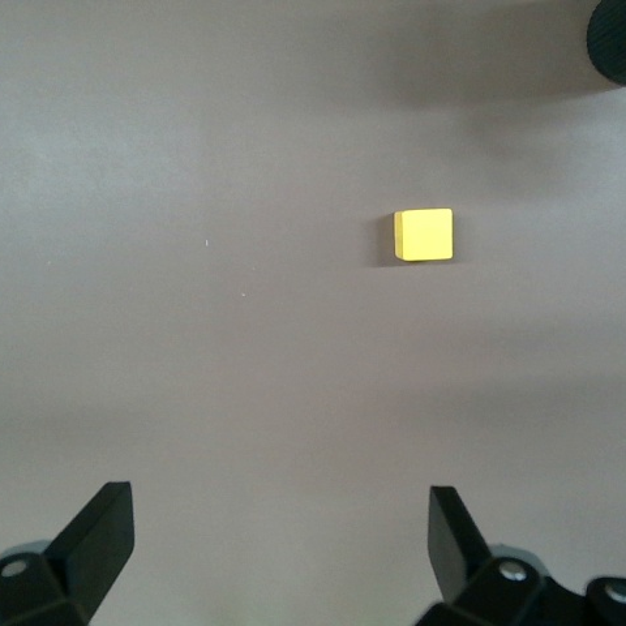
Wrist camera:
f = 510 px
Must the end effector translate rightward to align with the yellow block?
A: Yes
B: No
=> A
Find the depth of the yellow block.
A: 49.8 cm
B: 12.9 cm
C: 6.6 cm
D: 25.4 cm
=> A
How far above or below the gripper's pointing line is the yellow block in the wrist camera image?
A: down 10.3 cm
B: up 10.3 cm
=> B
